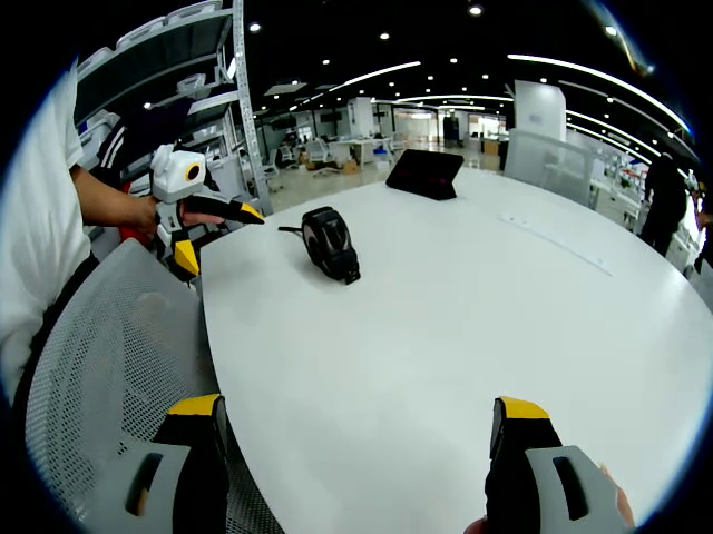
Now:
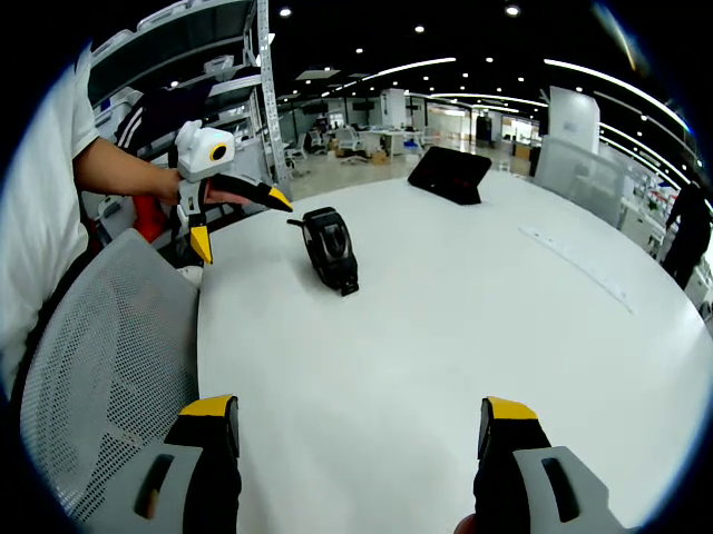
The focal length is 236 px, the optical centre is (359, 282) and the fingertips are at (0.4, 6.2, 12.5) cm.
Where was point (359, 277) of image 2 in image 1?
[359, 266]
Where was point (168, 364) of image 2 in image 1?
[182, 370]
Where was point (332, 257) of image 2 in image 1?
[334, 249]
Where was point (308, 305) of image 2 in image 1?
[313, 297]
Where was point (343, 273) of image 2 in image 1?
[345, 263]
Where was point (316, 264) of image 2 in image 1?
[319, 258]
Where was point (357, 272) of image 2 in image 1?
[357, 261]
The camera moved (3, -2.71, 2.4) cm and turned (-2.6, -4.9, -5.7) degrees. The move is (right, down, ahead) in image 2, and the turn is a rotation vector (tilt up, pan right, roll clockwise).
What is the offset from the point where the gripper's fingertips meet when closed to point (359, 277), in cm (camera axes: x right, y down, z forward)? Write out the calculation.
In image 1: (359, 266)
Lens distortion: small
Without the rotation = (359, 266) rotated by (2.6, 4.9, 5.7) degrees = (381, 256)
Shift in x = 381 - 359 = 22 px
Pixels from centre = 381 - 359 = 22 px
Depth = (focal length * move right - pixels from centre * move ahead) / shift = (236 * 3 - 22 * 2.4) / 22 = (708 - 52.8) / 22 = 655.2 / 22 = 29.8 cm
Right of the camera = (x - centre x) * depth / focal length = (359 - 359) * 29.8 / 236 = 0.0 cm
Down from the camera = (y - centre y) * depth / focal length = (277 - 282) * 29.8 / 236 = -0.6 cm
Offset = (right, down, depth) - fingertips = (0.0, -0.6, 29.8) - (0.4, 6.2, 12.5) = (-0.4, -6.8, 17.3) cm
Between the fingers? no
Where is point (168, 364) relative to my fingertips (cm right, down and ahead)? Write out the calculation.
In image 1: (182, 370)
Lens distortion: too large to triangulate
Depth by eye: about 19.4 cm
Right of the camera: about -22.0 cm
Down from the camera: about 9.4 cm
Offset = (right, down, depth) - fingertips = (-22.0, 9.4, 19.4) - (0.4, 6.2, 12.5) = (-22.4, 3.2, 6.9) cm
Between the fingers? no
